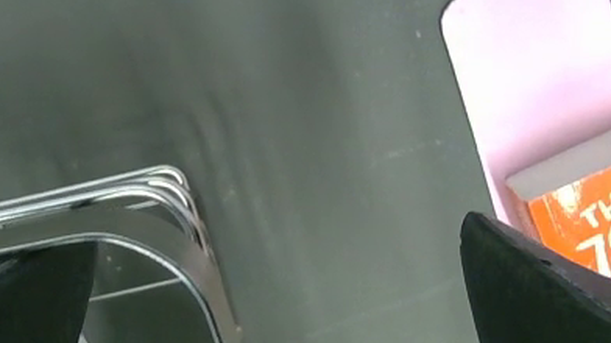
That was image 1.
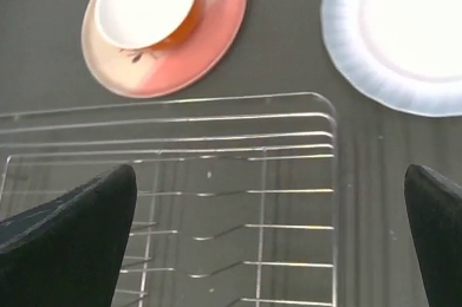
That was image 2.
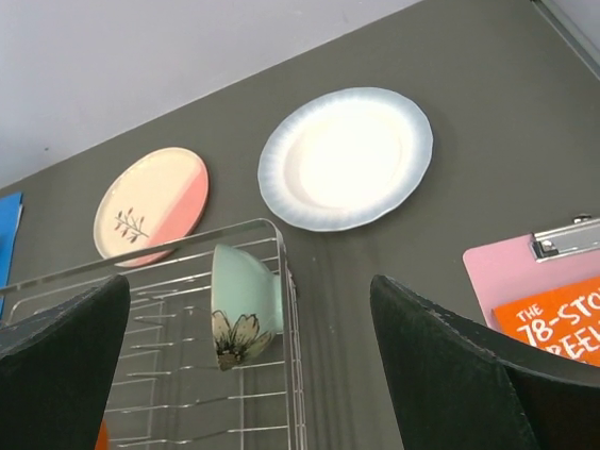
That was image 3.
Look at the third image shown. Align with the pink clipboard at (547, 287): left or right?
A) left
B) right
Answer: B) right
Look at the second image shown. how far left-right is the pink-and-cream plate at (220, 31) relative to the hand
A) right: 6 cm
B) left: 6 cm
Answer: B) left: 6 cm
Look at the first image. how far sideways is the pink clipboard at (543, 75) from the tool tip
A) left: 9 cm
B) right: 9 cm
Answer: B) right: 9 cm
